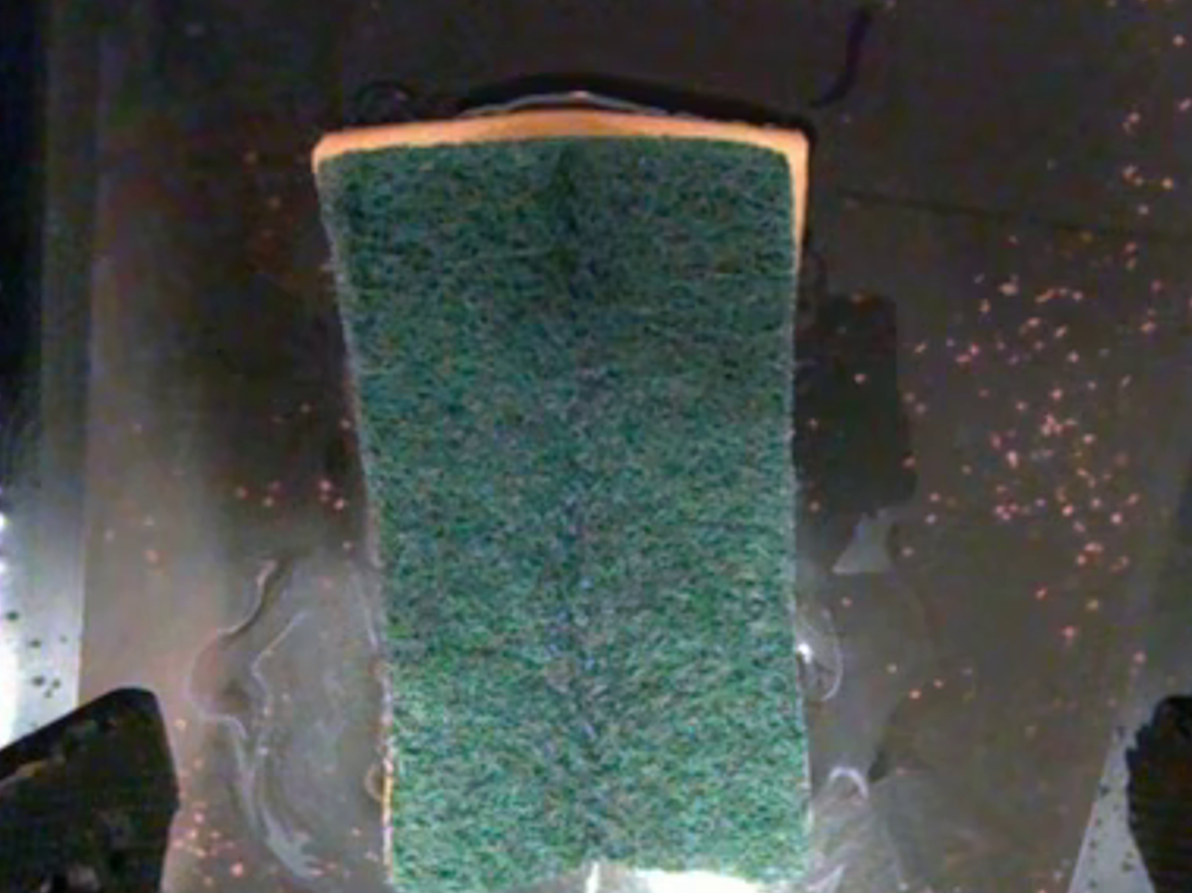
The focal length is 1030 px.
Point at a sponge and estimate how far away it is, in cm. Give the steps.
Position in the image: (580, 479)
Edges: (556, 100), (601, 863)
Span in the image = sqrt((601 - 556)**2 + (863 - 100)**2) = 764 px
Actual span ~ 8.8 cm
Depth = focal length * actual span / span in the image = 1030 * 8.8 / 764 = 11.9 cm
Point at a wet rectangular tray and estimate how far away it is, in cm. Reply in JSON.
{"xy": [1058, 293], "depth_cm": 13.7}
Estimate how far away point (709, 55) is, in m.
0.128
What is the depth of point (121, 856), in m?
0.087
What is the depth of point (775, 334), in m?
0.114
